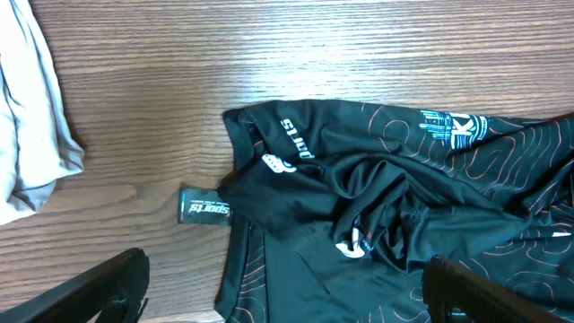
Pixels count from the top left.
the small dark tag @ (x=204, y=210) left/right of gripper - left
the fabric @ (x=373, y=187) left-right offset relative to the gripper - right by 7cm
the cloth @ (x=40, y=152) offset from gripper (L/R) - left by 16cm
jaw tips to the fabric @ (x=373, y=187) forward along the tool axis - 15cm
remaining gripper advance to the cloth @ (x=40, y=152) - 10cm
viewer distance to the small dark tag @ (x=204, y=210) - 25cm
